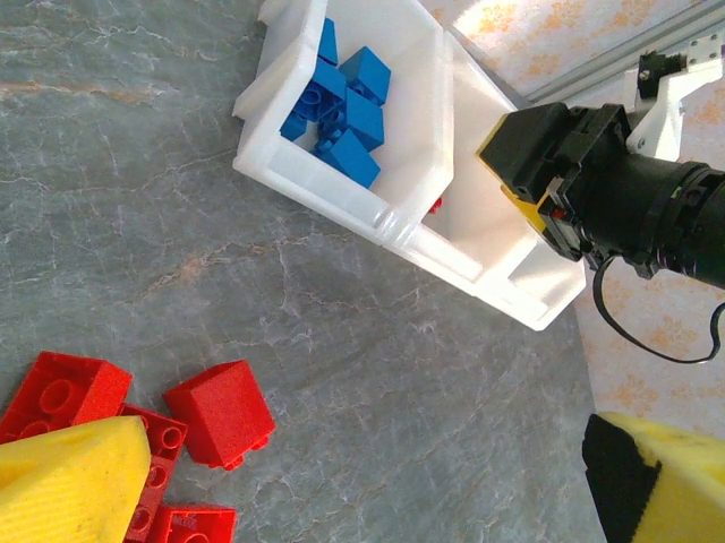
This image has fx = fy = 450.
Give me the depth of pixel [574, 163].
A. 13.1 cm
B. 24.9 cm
B. 24.9 cm
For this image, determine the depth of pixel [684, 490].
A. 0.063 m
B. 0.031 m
A. 0.063 m
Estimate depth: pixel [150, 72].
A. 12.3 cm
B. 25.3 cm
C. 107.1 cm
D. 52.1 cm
B. 25.3 cm
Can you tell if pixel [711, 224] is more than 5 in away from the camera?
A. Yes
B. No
A. Yes
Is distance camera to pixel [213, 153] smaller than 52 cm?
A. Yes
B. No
A. Yes
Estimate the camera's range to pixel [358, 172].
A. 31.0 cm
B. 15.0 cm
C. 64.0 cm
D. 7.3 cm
A. 31.0 cm
